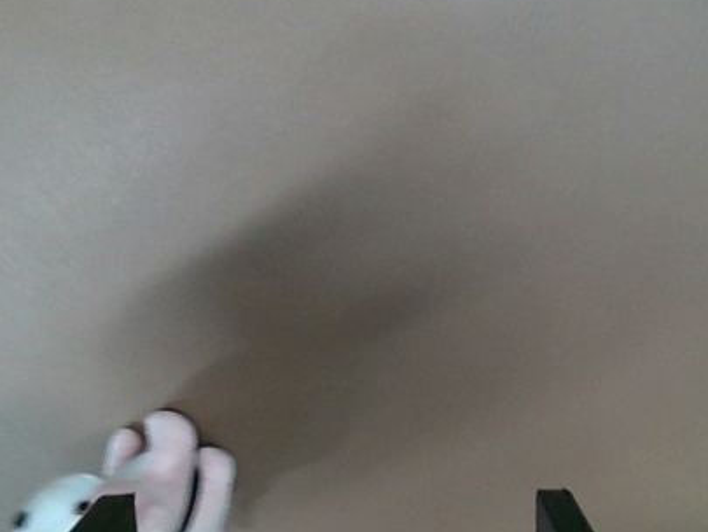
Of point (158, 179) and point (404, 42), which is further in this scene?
point (158, 179)

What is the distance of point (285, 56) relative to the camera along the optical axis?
0.457 meters

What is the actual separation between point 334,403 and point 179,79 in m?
0.283

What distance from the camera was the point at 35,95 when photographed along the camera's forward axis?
1.629 ft

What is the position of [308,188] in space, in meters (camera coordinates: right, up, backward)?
(-0.033, 0.057, -0.494)

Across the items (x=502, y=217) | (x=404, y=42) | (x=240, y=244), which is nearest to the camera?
(x=404, y=42)

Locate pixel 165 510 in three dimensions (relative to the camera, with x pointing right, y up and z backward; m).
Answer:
(-0.139, -0.180, -0.505)

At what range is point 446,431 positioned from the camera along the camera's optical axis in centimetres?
56.5

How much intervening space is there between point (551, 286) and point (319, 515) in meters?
0.306

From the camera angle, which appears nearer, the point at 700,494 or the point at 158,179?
the point at 158,179

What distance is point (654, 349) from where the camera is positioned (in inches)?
19.87

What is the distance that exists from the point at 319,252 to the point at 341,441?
17.7 cm

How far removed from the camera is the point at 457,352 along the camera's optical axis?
53.2 cm

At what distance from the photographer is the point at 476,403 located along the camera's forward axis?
549mm

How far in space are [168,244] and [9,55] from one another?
0.569ft

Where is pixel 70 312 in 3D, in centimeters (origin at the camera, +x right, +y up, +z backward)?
(-23.5, -3.8, -57.2)

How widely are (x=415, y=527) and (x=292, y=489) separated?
11.6 centimetres

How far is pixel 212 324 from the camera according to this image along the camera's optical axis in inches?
21.85

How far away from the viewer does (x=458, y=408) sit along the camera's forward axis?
0.553 meters

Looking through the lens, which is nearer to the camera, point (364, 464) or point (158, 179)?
point (158, 179)

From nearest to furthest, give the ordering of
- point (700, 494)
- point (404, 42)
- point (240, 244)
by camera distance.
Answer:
point (404, 42) < point (240, 244) < point (700, 494)

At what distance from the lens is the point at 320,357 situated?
21.74 inches

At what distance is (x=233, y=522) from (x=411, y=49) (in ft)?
1.505
